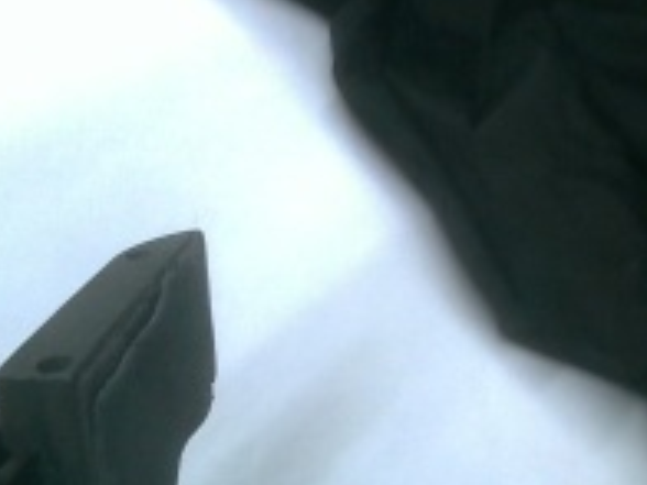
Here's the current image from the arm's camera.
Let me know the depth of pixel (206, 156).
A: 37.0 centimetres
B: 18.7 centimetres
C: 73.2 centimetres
B
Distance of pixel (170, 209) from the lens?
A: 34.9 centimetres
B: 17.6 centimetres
B
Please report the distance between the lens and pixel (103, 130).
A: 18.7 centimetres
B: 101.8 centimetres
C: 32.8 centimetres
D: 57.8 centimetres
A
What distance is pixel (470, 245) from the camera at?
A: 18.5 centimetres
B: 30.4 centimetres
A
